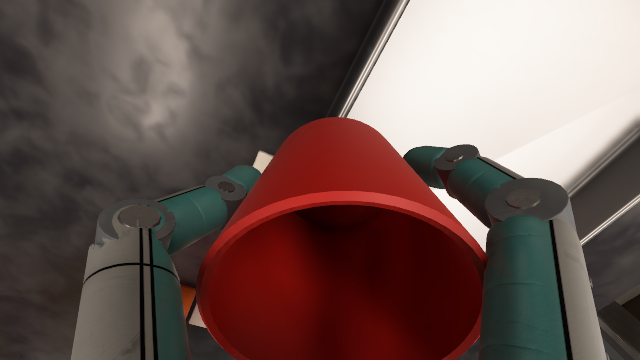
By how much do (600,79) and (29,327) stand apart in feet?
2.455

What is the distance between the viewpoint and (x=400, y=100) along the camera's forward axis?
0.214m

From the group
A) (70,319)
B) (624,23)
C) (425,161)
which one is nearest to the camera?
(425,161)

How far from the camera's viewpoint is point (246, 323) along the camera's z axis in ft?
0.300

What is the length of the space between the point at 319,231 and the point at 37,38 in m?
0.266

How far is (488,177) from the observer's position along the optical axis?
7.8 cm

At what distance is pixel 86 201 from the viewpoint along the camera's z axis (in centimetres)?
26.4

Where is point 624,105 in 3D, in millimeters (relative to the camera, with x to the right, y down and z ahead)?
(272, -66, 220)

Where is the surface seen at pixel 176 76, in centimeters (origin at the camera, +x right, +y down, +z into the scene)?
(-12.1, -8.7, 20.9)

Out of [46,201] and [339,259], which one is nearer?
[339,259]

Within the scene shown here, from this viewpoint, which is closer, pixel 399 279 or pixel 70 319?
pixel 399 279

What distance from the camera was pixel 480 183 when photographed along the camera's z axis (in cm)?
7.8

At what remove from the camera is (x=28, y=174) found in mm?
248

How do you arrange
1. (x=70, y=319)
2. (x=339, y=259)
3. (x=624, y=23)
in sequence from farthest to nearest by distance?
(x=70, y=319) → (x=624, y=23) → (x=339, y=259)

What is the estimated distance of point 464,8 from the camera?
0.184m

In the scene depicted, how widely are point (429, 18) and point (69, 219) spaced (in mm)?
408

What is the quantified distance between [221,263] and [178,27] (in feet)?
0.662

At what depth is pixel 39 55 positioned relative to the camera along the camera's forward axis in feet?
0.653

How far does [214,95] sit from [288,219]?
0.452ft

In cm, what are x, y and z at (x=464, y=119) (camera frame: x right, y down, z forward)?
(13.1, -5.5, 22.3)

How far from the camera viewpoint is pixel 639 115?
0.738 feet

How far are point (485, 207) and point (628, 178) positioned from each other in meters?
0.284
